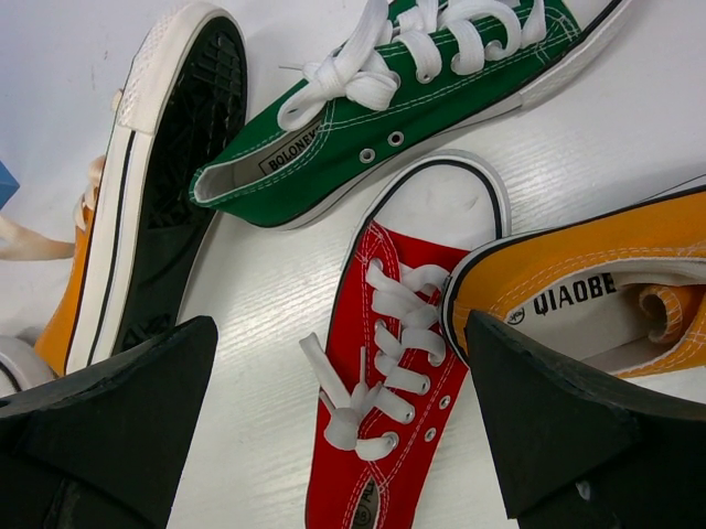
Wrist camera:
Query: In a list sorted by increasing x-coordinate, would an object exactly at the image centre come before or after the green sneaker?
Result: before
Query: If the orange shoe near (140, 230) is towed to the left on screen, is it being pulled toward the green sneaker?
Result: no
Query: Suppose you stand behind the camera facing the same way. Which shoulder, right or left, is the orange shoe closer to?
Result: left
